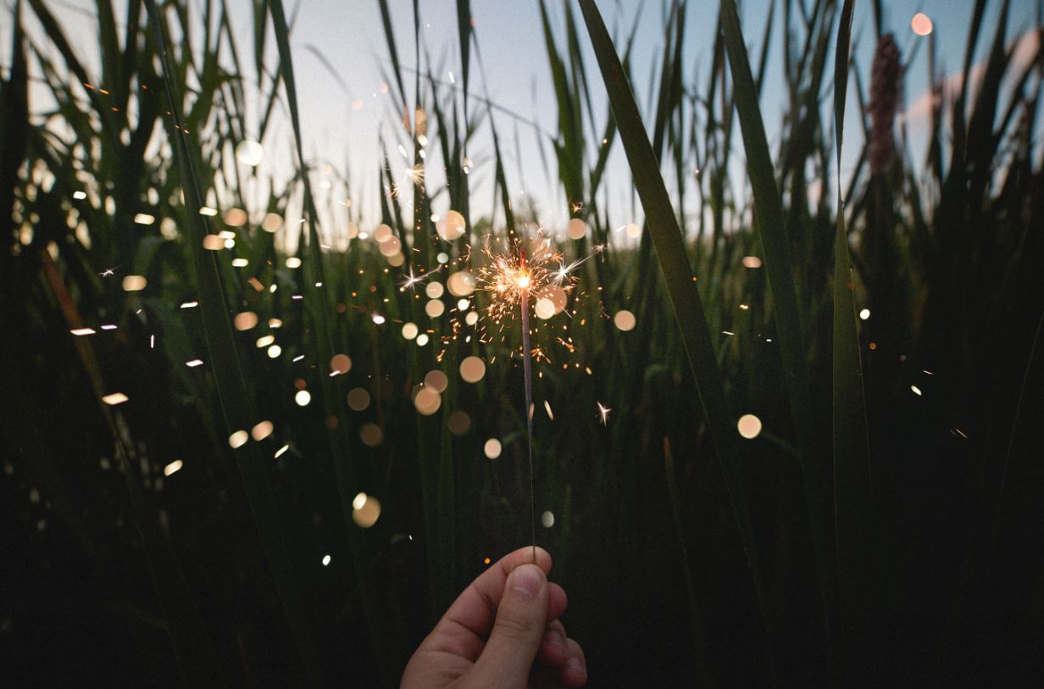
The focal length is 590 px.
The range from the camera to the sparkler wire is 35.1 cm.
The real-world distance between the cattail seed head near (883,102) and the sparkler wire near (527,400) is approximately 61.7 cm.
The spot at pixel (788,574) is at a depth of 53.4 cm.
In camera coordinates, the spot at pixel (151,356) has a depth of 64.0 cm.
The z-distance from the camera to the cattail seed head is 68.5 cm.
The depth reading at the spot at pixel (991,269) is 53.4 cm.
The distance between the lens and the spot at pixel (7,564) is 54.7 cm.
